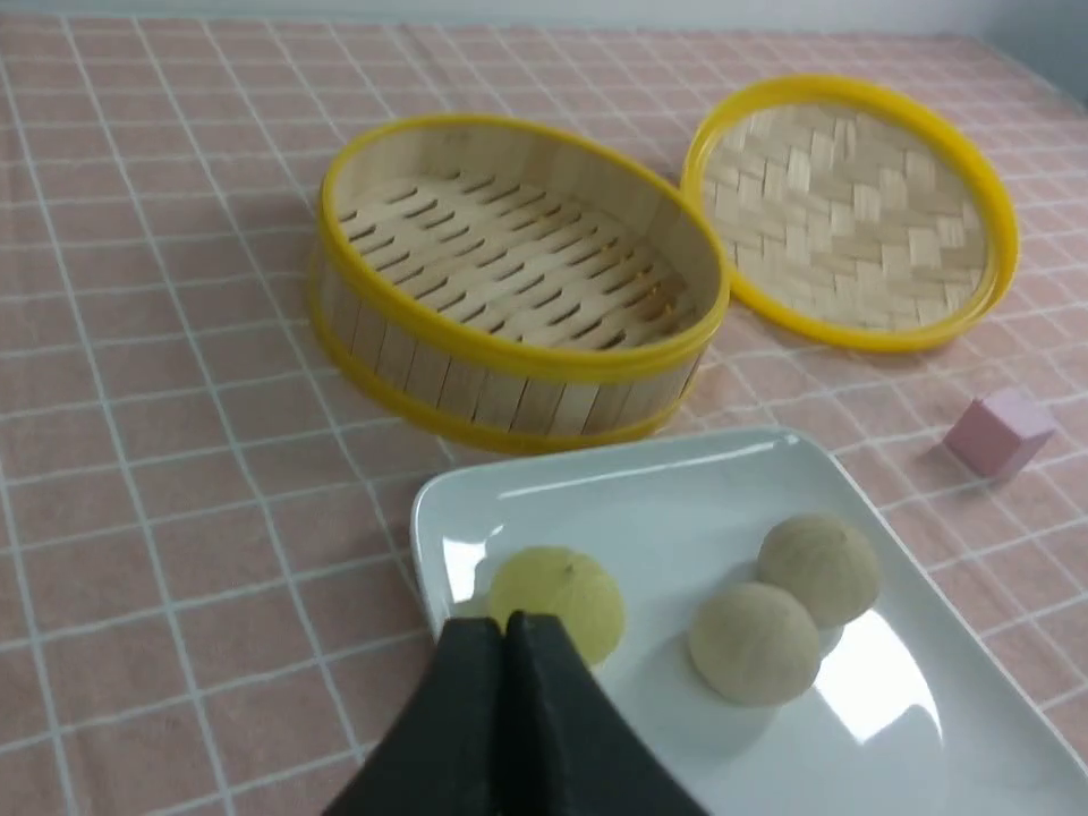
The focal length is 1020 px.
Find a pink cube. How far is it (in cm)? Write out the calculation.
Pixel: (1002, 432)
Edge pixels: (969, 465), (1029, 400)
Size in pixels = √((1029 - 969)² + (465 - 400)²) = 88 px
Real size ≈ 4.9 cm
Distance = focal length · real size / size in pixels = 1020 · 4.9 / 88 = 56.8 cm
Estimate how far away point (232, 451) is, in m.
0.466
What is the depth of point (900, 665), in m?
0.455
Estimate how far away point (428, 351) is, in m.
0.467
